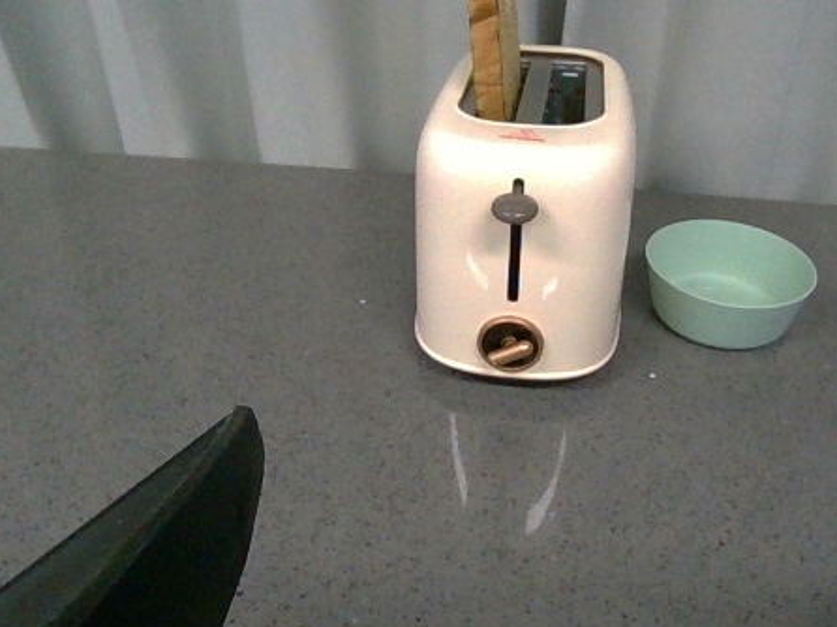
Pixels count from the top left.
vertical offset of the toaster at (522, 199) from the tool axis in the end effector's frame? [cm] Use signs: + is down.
8.8
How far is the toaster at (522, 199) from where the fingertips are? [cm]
29.3
